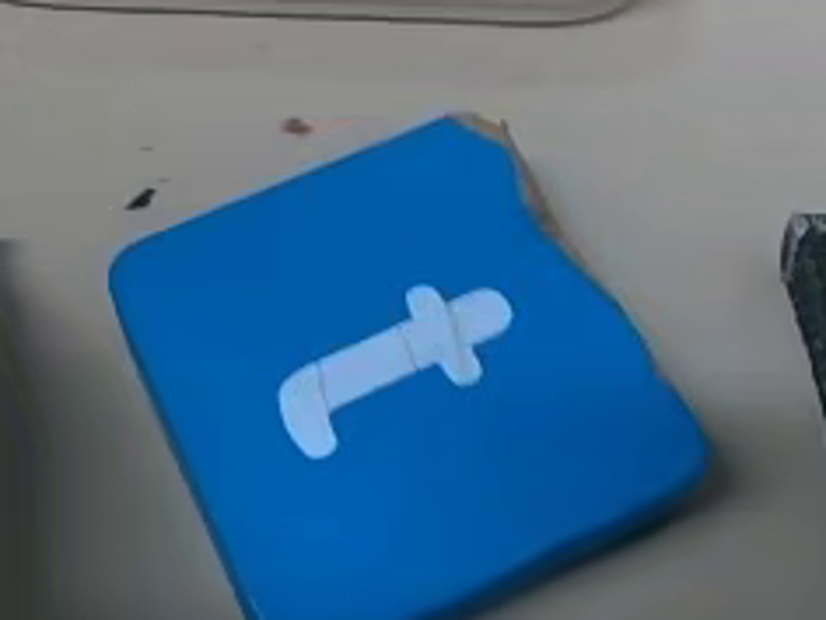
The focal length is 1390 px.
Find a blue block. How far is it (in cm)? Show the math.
Position in the image: (411, 408)
Edge pixels: (301, 181), (506, 591)
Size in the image = sqrt((506 - 301)^2 + (591 - 181)^2) = 458 px
Real size: about 3.2 cm
Distance from the camera = focal length * real size / size in the image = 1390 * 3.2 / 458 = 9.7 cm
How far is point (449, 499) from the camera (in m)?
0.088
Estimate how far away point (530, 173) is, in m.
0.103
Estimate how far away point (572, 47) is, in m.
0.110
